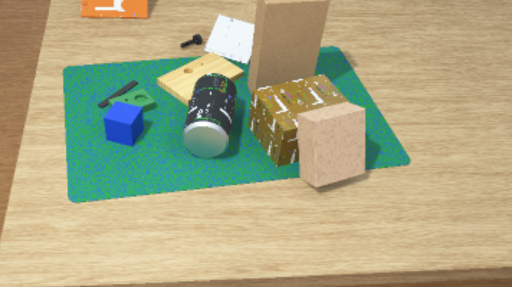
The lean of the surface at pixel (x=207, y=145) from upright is 0°.
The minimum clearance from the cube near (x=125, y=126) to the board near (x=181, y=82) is 0.087 m.
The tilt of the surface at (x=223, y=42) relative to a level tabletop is 36°.
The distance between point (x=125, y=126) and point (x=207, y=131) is 0.118 m.
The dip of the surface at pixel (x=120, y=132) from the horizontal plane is 90°.
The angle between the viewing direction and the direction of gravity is 49°.
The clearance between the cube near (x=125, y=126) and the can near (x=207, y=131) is 0.065 m.
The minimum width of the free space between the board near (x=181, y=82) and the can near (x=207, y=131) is 0.010 m.
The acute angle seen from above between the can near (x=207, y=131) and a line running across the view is 86°.
